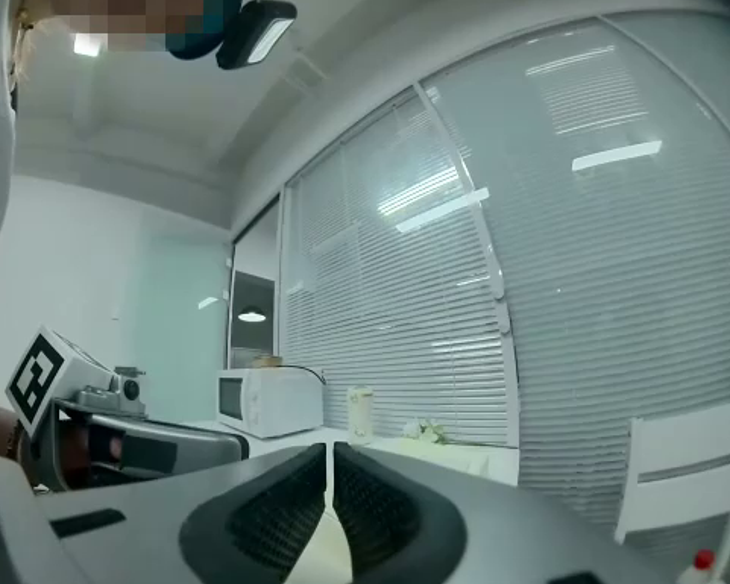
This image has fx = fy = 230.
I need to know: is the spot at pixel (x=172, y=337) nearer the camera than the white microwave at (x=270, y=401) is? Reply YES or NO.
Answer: NO.
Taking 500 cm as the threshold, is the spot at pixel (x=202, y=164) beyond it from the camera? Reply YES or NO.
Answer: NO.
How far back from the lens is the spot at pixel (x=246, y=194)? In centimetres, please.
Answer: About 205.5 cm.
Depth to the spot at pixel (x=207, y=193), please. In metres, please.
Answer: It's about 2.035 m away.
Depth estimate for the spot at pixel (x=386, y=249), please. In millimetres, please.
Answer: Depth: 946 mm.
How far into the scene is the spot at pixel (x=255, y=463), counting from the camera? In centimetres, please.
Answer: That's 7.1 cm.
